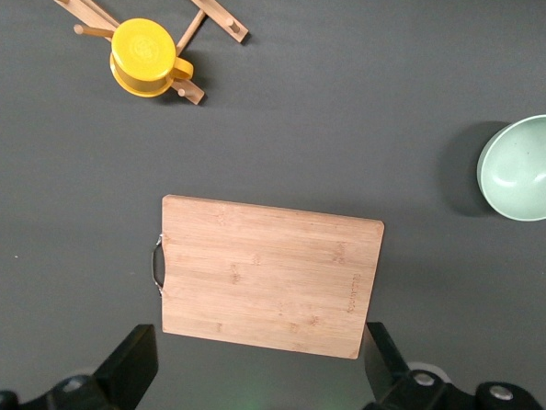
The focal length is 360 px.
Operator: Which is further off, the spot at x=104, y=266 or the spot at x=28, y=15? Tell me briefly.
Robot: The spot at x=104, y=266 is the farther one.
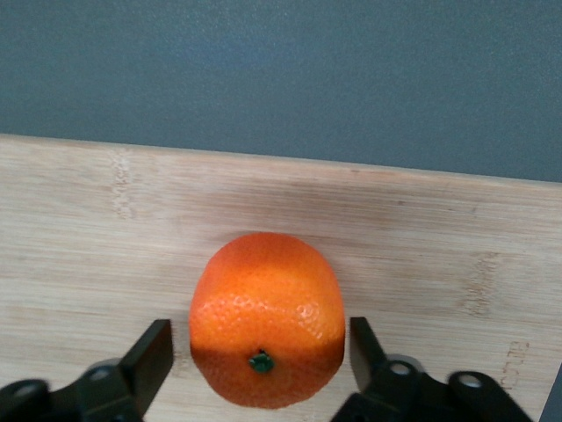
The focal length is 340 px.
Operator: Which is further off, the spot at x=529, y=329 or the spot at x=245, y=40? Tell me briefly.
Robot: The spot at x=529, y=329 is the farther one.
